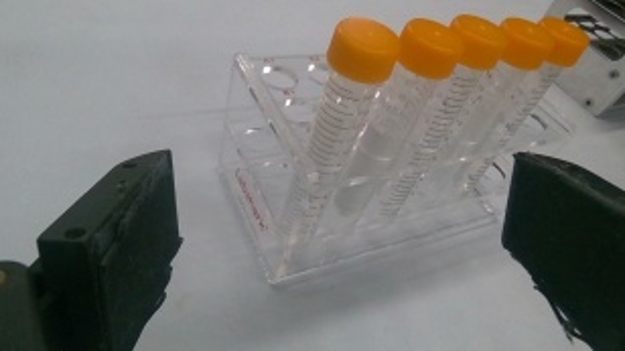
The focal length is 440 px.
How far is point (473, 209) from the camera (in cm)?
26.8
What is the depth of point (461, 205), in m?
0.267
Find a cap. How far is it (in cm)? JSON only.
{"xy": [364, 45], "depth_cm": 12.7}
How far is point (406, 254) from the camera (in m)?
0.235
